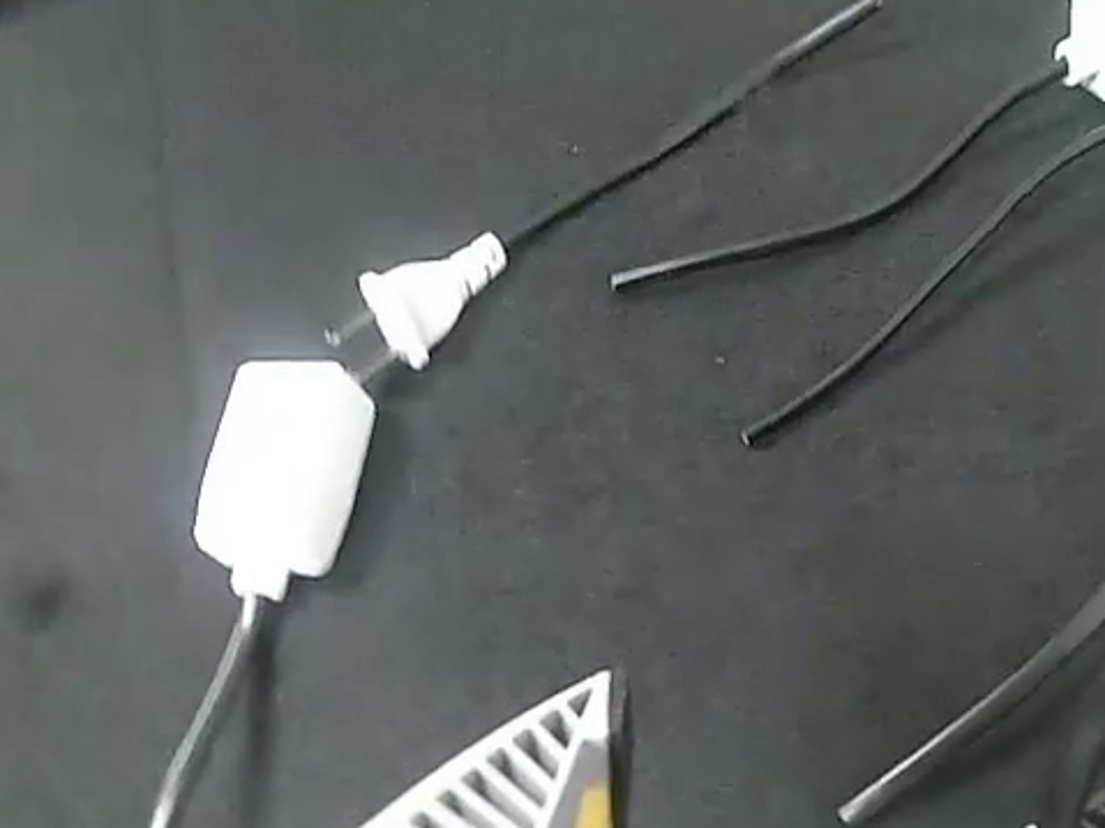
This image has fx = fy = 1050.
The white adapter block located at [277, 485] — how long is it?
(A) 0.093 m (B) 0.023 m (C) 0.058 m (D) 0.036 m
C
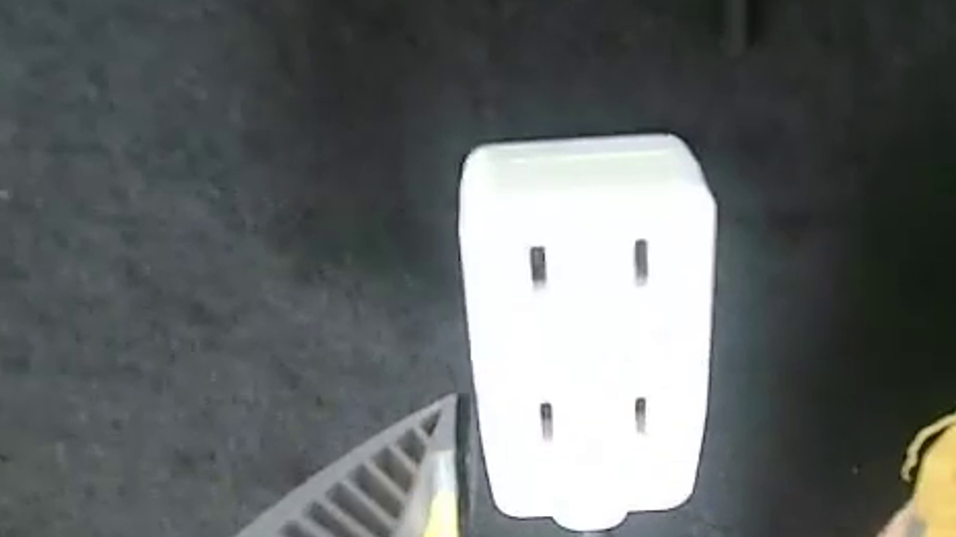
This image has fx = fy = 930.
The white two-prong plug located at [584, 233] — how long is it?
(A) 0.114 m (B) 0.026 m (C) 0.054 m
C
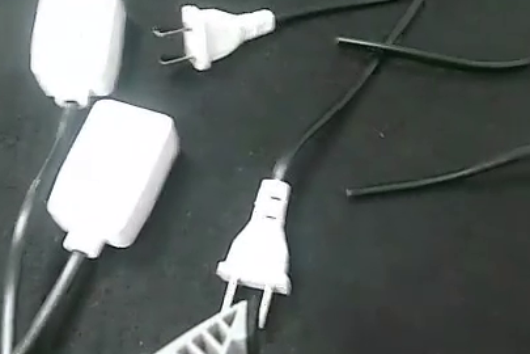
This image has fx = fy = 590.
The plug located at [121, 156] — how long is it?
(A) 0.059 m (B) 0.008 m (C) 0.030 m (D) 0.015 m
A
